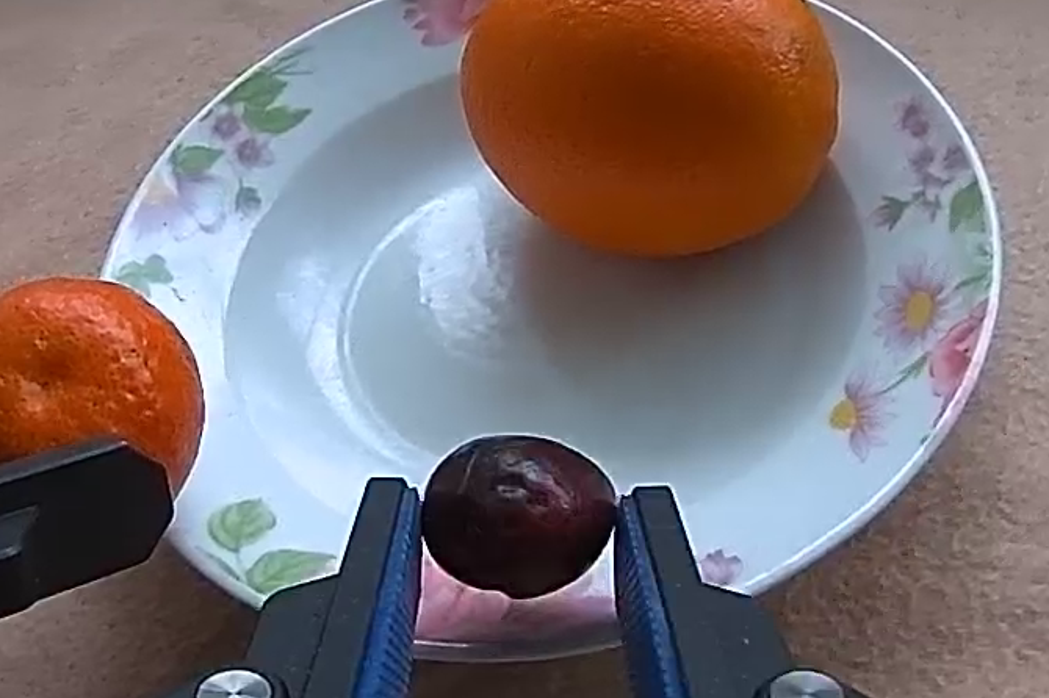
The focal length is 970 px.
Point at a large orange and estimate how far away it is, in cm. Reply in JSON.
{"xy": [644, 82], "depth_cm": 16.5}
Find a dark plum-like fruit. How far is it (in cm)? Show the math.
Pixel: (514, 512)
Opposite edges: (499, 590), (536, 436)
Apparent size = sqrt((536 - 499)**2 + (590 - 436)**2) = 158 px
True size ~ 2.0 cm
Distance from the camera = focal length * true size / apparent size = 970 * 2.0 / 158 = 12.3 cm
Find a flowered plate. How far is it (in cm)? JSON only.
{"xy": [365, 301], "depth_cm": 20.9}
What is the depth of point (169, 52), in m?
0.304
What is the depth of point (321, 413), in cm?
18.4
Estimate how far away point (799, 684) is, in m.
0.078
